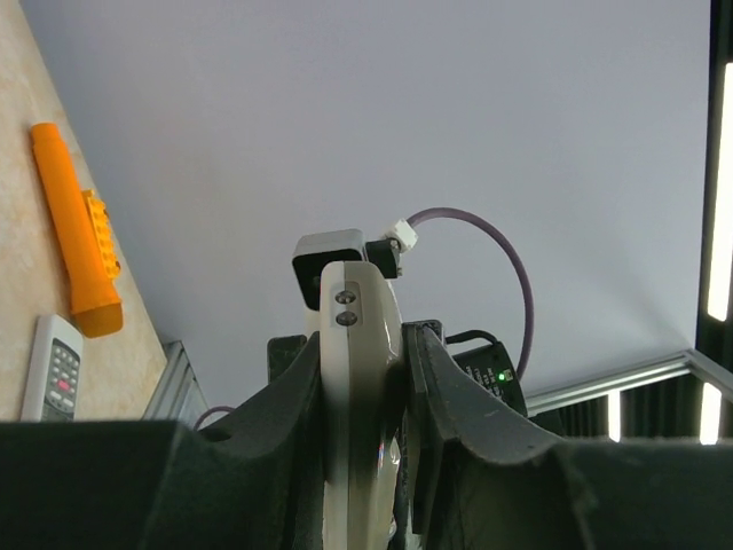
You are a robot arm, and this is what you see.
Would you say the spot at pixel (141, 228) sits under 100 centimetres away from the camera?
Yes
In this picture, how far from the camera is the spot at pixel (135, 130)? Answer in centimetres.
~69.4 centimetres
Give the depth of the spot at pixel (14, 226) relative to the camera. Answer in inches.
~18.4 inches
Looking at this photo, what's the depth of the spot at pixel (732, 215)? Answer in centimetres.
~224.0 centimetres
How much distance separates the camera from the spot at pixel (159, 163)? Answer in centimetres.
~71.4 centimetres
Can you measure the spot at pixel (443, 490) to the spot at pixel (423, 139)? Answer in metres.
~0.715 metres
